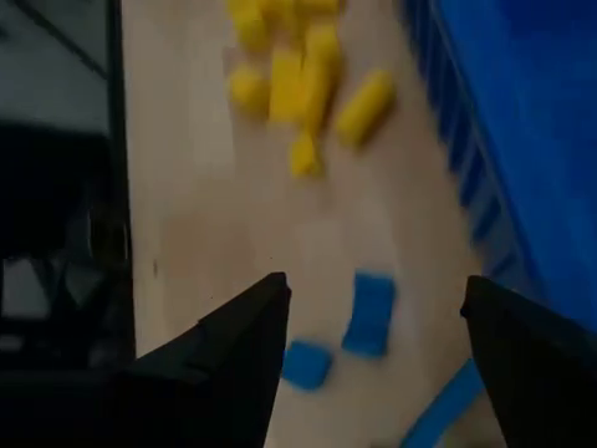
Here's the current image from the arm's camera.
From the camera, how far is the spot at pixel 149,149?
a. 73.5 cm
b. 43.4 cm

b

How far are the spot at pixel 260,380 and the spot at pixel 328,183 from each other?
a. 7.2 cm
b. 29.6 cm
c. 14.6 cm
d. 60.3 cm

b

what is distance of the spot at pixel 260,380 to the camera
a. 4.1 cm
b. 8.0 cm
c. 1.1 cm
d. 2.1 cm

b

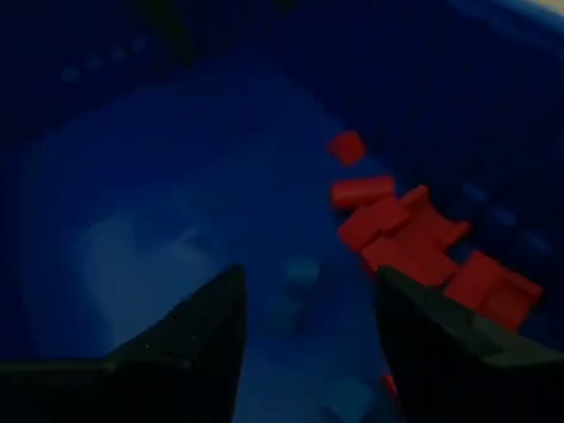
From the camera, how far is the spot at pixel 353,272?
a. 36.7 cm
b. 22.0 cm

a

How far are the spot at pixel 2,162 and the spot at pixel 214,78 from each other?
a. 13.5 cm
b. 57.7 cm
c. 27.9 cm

c

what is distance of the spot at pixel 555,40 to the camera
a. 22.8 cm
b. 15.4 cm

a

